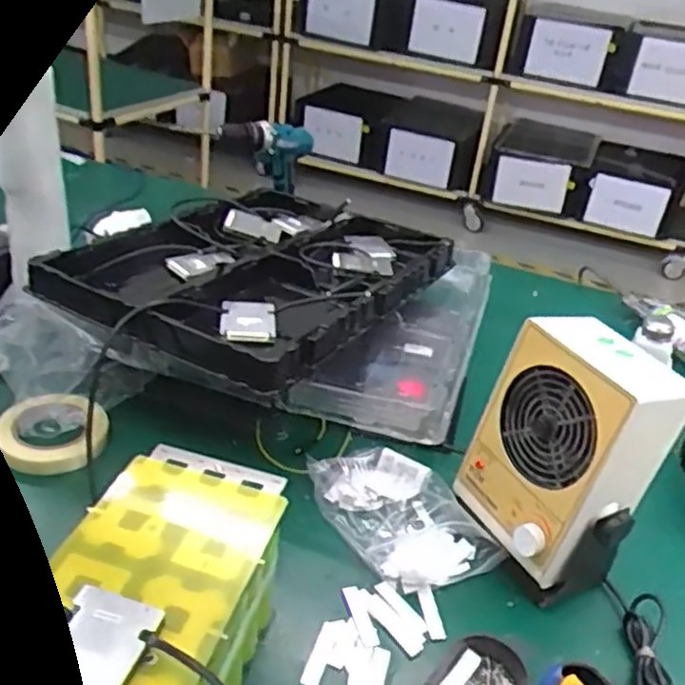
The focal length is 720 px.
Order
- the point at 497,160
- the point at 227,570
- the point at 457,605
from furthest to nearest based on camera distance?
the point at 497,160, the point at 457,605, the point at 227,570

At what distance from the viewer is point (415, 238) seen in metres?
1.07

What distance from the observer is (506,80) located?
2.74 meters

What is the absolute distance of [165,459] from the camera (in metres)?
0.62

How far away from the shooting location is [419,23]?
270.2cm

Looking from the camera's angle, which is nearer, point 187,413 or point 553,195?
point 187,413

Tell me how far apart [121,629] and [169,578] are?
0.188 feet

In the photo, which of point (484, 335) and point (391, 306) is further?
point (484, 335)

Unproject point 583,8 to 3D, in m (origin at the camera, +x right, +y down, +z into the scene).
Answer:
(0.852, -1.182, 2.553)

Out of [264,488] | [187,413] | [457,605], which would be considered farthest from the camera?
[187,413]

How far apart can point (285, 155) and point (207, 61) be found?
5.407 feet

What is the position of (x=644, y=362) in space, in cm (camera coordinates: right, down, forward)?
(27.9, 1.8, 66.8)

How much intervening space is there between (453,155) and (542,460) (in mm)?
2219

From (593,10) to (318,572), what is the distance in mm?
2437

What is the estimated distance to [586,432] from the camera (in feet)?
2.10

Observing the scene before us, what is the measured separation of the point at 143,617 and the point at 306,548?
271mm

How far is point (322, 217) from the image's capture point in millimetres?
1096

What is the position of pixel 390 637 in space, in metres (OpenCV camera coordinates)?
(0.044, 0.268, 0.655)

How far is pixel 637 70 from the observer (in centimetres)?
255.9

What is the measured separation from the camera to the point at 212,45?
2534mm

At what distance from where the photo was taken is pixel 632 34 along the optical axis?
2.58m

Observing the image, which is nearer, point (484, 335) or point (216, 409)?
point (216, 409)

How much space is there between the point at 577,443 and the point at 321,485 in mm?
281
